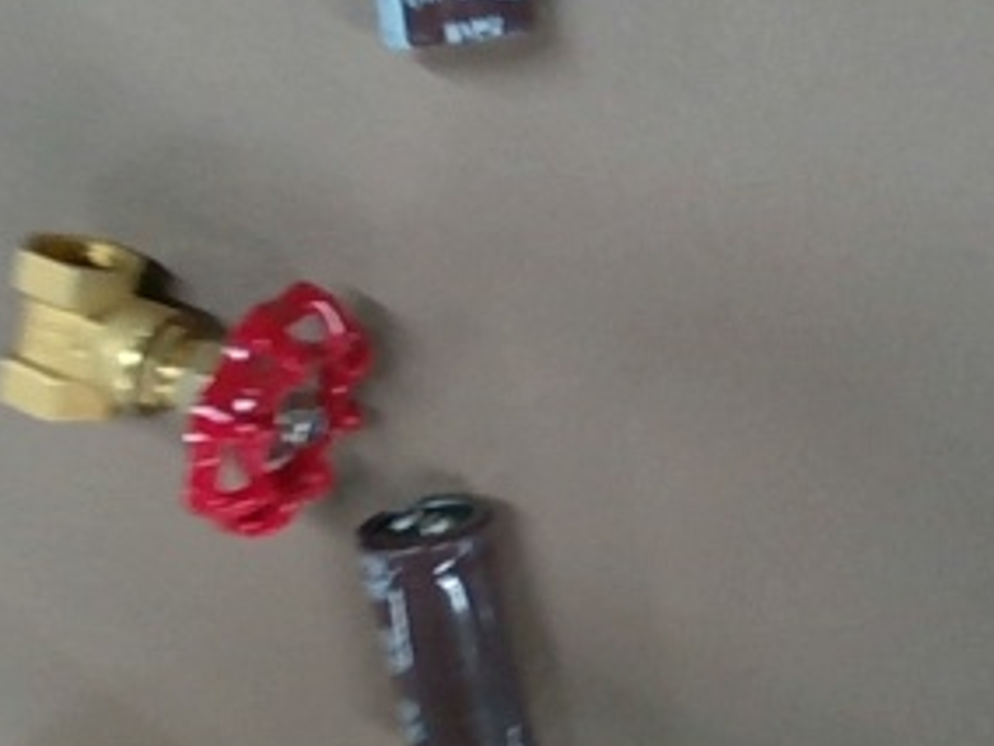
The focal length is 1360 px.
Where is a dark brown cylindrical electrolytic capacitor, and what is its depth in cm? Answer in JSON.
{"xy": [425, 555], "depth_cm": 27.6}
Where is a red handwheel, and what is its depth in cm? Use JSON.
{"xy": [271, 415], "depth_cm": 25.2}
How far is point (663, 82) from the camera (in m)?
0.27
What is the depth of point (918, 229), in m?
0.27
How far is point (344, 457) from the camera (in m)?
0.30
